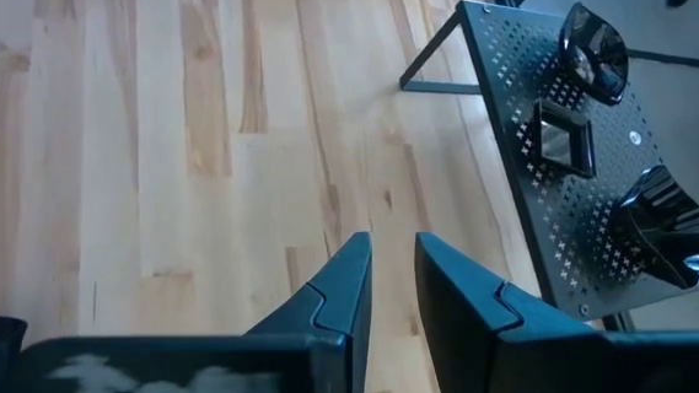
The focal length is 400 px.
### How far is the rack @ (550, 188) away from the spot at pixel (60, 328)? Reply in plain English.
The 3D distance between the rack @ (550, 188) and the spot at pixel (60, 328) comes to 428 millimetres.

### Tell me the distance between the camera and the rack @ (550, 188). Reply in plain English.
The rack @ (550, 188) sits 352 millimetres from the camera.

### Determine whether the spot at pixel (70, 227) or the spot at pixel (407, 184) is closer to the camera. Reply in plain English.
Comparing how far the spot at pixel (70, 227) and the spot at pixel (407, 184) are from the camera, the nearer is the spot at pixel (70, 227).

